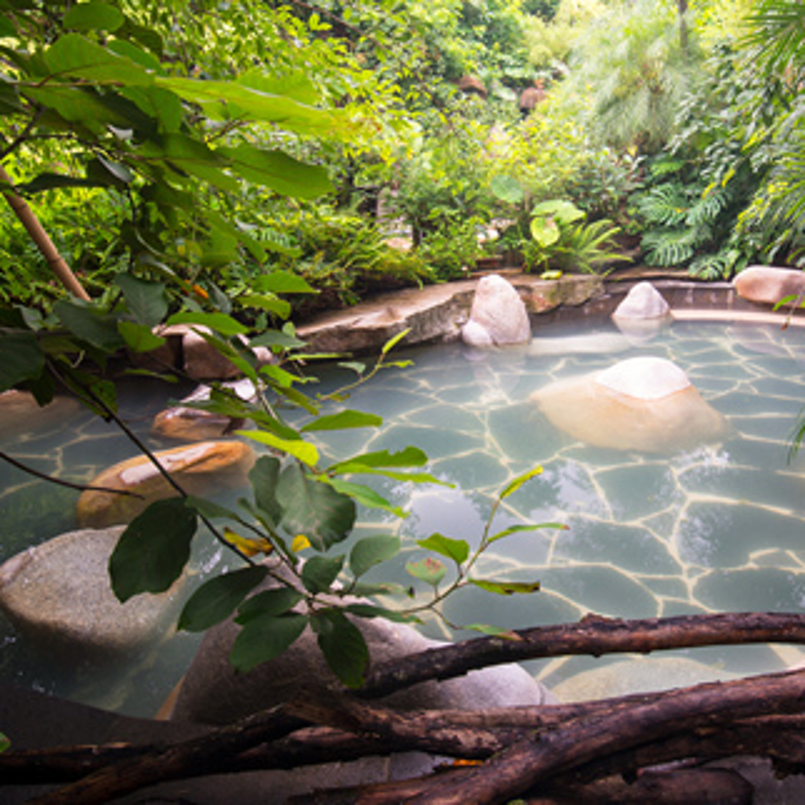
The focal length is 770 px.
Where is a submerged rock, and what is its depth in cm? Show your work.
Position in the image: (313, 678)
Edge pixels: (183, 678), (543, 688)
Size in pixels = √((543 - 183)² + (688 - 678)²) = 360 px
True size ≈ 84.2 cm
Depth = focal length · true size / size in pixels = 770 · 84.2 / 360 = 180.1 cm
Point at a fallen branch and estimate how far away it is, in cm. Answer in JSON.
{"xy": [683, 636], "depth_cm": 144.9}
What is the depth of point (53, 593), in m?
2.50
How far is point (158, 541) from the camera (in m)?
0.90
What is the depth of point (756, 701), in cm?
132.3
